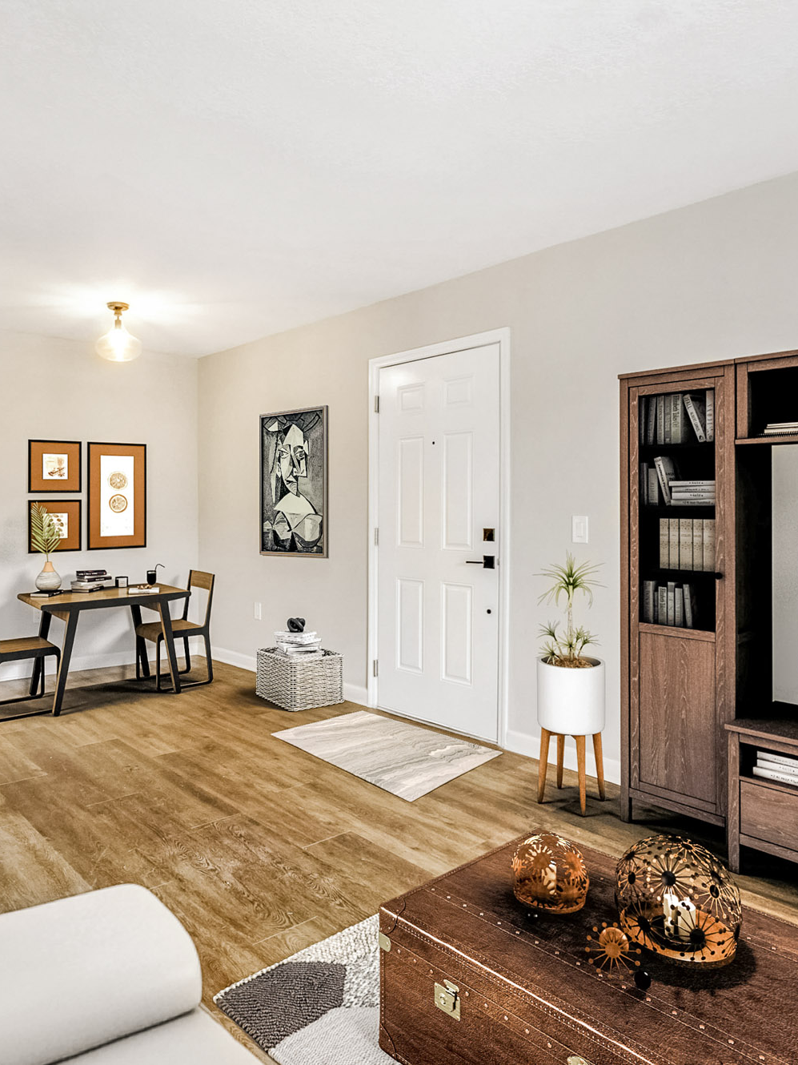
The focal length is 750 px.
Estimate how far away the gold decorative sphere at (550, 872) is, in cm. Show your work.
Endpoints: (551, 833), (551, 913)
Physical size ≈ 18.4 cm
Size in the image = 913 − 833 = 80 px
Depth = focal length × physical size ÷ size in the image = 750 × 18.4 ÷ 80 = 172.5 cm
